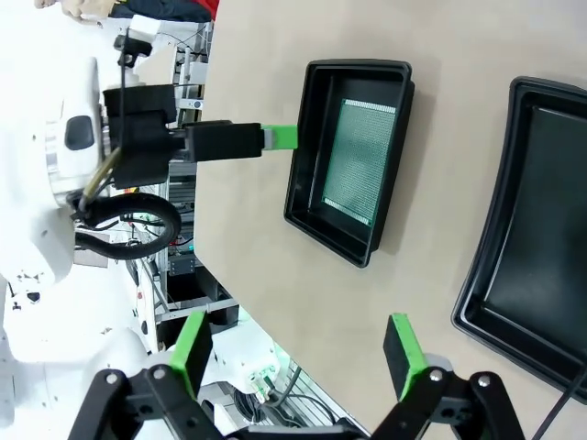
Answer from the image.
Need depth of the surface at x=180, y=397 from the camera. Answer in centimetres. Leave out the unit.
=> 8.3
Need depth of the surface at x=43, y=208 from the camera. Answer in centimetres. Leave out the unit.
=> 21.0
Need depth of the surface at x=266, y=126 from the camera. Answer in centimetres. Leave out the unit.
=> 26.8
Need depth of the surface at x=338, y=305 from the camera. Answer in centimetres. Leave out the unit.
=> 37.3
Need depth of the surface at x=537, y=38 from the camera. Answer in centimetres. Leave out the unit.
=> 16.7
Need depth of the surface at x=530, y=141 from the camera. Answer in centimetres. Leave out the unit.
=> 18.9
